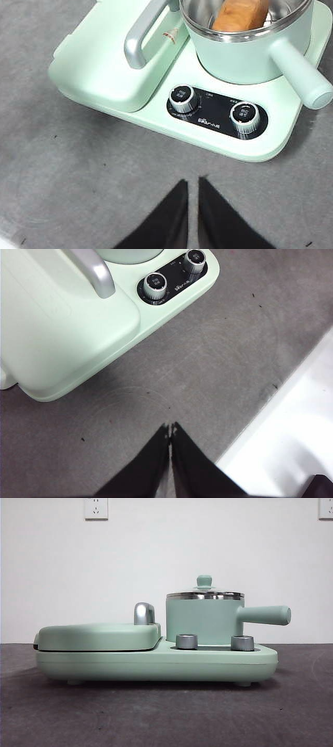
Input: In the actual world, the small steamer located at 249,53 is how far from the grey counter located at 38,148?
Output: 362 millimetres
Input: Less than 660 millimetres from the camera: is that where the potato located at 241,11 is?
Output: Yes
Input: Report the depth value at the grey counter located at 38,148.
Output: 541 millimetres
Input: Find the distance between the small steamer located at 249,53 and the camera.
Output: 357 millimetres
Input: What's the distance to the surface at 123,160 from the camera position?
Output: 481 millimetres
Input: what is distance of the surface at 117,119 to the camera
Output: 522 millimetres
